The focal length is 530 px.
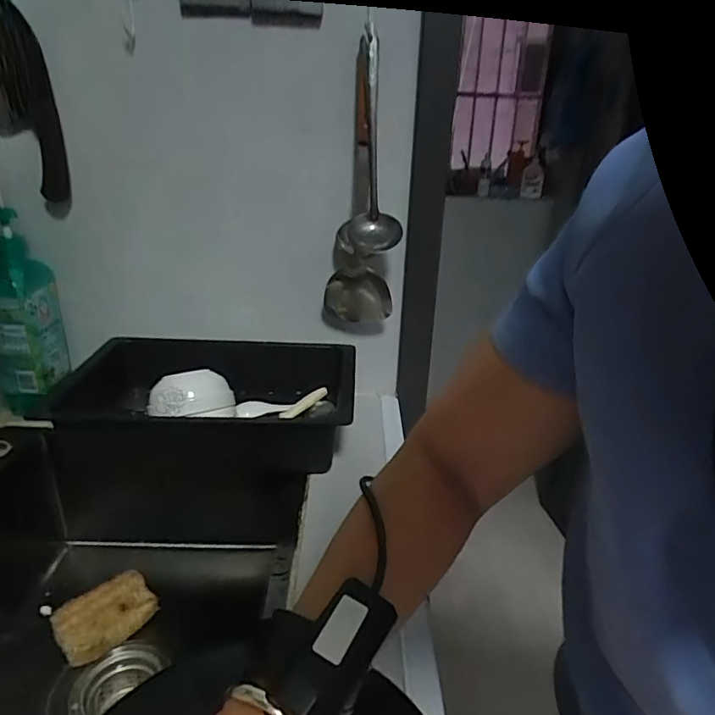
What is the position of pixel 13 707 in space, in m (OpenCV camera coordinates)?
(-0.367, 0.374, 0.571)

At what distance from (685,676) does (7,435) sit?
0.770m

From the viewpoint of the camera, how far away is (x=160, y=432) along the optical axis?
575mm

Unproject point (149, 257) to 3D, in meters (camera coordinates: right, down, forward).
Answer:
(-0.313, -0.151, 0.804)

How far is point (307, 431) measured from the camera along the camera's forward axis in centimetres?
60.5

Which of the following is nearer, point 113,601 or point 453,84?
point 113,601

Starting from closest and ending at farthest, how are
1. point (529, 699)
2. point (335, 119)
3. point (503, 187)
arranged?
point (335, 119), point (529, 699), point (503, 187)

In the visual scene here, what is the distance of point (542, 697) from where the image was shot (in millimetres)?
1152

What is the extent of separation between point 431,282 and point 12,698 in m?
0.722

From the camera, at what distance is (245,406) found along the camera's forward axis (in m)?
0.764

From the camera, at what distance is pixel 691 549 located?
7.58 inches

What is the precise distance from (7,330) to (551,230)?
1993 mm

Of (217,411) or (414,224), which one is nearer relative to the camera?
(217,411)

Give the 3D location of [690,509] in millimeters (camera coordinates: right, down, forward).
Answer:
(123, 56, 197)

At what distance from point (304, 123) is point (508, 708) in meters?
1.228

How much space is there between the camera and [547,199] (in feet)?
7.276

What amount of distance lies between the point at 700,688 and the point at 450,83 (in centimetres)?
72.5

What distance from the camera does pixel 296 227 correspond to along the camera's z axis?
3.370 ft

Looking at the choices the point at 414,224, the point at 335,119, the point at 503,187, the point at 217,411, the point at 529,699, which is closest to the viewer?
the point at 217,411

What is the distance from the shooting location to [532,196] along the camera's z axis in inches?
87.56

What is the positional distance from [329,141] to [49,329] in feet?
1.712

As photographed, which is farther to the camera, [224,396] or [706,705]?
[224,396]

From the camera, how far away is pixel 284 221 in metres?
0.989
